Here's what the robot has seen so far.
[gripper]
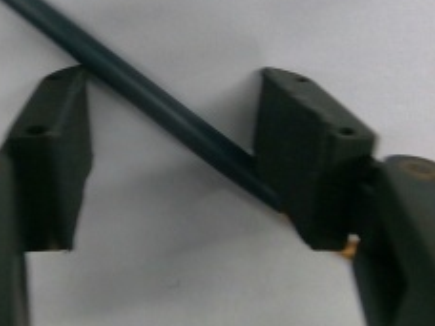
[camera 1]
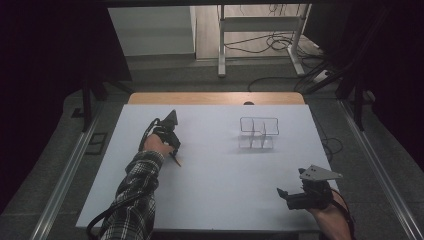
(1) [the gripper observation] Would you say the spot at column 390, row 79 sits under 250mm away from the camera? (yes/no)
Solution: yes
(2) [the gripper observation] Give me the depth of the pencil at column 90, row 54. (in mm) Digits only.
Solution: 89
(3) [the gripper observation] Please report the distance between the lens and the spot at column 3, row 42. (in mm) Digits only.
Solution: 87
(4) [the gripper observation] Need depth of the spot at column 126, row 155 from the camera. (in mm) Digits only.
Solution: 105
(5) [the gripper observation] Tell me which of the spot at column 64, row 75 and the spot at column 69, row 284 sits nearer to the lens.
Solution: spot at column 64, row 75
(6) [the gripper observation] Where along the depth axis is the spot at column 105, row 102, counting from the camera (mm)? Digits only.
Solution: 98
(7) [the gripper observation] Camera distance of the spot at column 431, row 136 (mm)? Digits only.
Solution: 117
